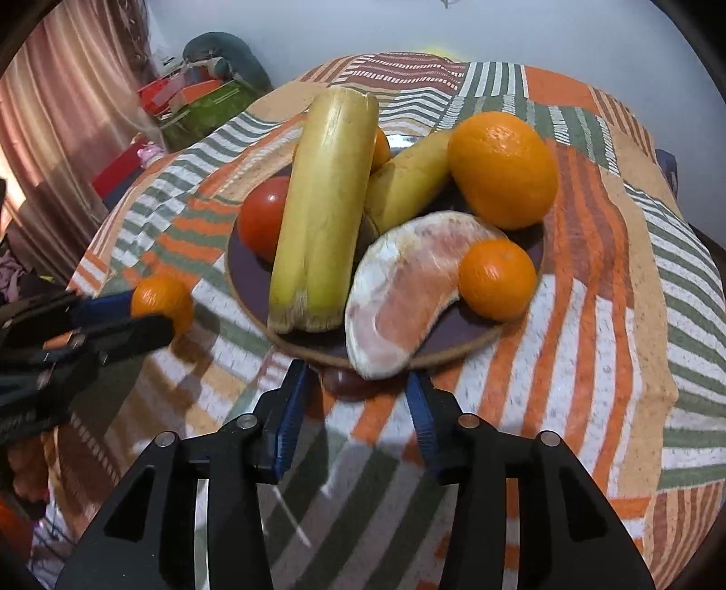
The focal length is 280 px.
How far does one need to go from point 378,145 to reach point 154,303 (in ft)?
0.484

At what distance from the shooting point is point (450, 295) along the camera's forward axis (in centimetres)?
11.8

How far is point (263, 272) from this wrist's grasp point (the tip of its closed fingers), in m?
0.078

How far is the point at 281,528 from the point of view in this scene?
84 millimetres

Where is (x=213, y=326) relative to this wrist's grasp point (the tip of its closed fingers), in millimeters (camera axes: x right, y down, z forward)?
(-84, -21, 20)

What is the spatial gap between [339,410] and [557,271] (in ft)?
0.428

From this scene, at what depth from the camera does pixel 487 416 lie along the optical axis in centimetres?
10.1

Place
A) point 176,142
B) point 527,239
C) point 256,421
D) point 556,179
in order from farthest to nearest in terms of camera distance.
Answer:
point 176,142, point 527,239, point 556,179, point 256,421

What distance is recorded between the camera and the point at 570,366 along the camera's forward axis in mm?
103

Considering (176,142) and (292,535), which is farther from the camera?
(176,142)

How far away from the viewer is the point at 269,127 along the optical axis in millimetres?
320

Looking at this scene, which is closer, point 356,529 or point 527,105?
point 356,529

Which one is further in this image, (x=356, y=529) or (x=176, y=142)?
(x=176, y=142)

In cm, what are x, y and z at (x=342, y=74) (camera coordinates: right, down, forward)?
(-2.1, -37.6, 35.4)

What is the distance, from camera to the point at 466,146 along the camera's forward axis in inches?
4.58

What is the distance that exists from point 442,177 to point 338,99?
0.076 meters

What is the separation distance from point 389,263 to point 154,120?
178.5cm

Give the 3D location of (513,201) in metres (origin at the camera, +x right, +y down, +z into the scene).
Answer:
(0.075, -0.047, 0.113)

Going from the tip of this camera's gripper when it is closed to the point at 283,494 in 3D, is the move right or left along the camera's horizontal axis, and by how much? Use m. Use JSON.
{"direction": "left", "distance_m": 0.031}

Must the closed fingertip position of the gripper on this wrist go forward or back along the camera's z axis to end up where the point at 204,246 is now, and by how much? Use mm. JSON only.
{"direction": "forward", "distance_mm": 58}

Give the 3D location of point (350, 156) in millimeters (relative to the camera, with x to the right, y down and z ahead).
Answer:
(-2, -56, 100)

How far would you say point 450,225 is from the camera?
0.425ft

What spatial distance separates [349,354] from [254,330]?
0.066 metres

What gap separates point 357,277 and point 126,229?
0.316 meters

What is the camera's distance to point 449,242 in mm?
125

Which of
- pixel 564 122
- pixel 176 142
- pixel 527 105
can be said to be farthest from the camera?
pixel 176 142

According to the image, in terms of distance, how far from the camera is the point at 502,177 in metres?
0.109
